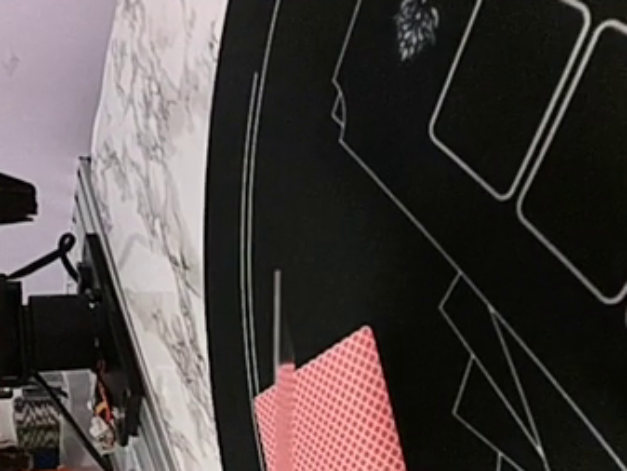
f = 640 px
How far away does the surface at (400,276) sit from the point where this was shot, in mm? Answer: 170
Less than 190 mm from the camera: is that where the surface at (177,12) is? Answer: No.
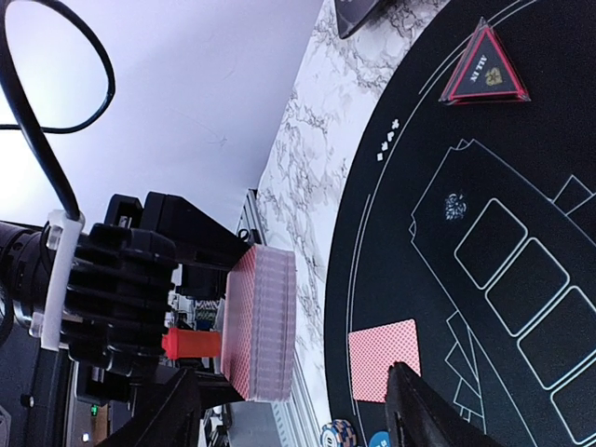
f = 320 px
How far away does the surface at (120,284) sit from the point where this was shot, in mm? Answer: 63
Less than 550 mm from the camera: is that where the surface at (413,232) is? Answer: Yes.
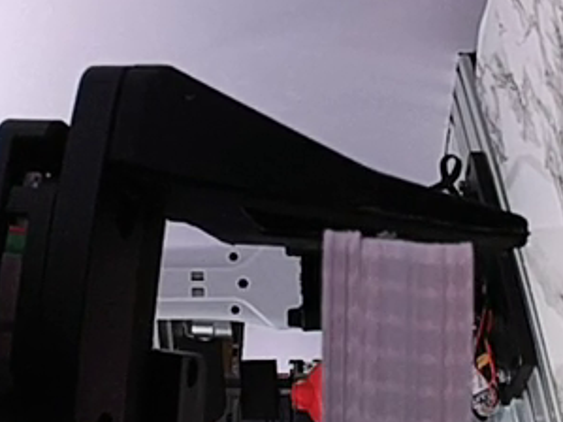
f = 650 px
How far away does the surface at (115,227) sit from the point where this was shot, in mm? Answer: 115
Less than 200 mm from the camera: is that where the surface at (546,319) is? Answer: No.
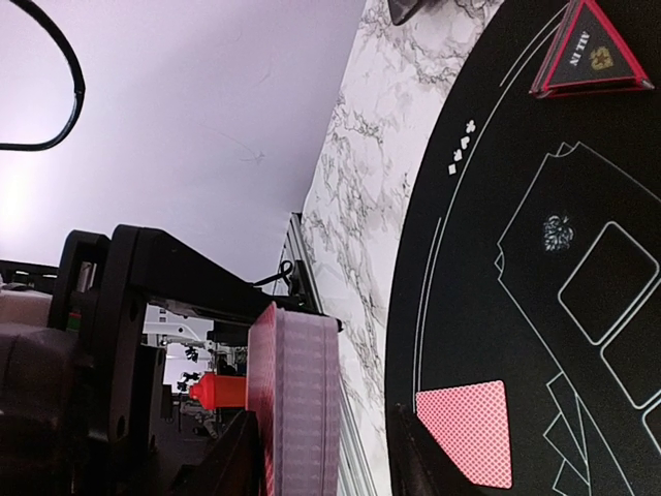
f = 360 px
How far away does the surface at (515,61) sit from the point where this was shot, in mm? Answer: 171
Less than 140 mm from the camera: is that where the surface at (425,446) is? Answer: Yes.
